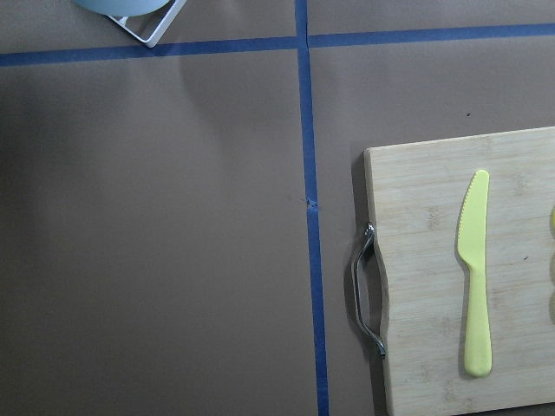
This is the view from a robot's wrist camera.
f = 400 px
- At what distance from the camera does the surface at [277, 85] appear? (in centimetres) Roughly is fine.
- 34 centimetres
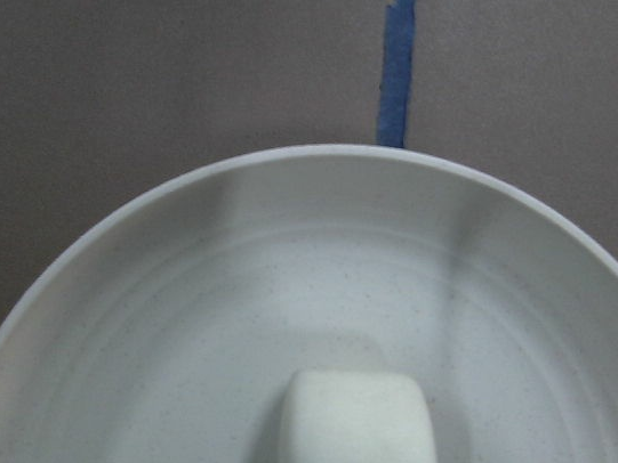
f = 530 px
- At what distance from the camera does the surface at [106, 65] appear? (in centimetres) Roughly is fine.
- 17 centimetres
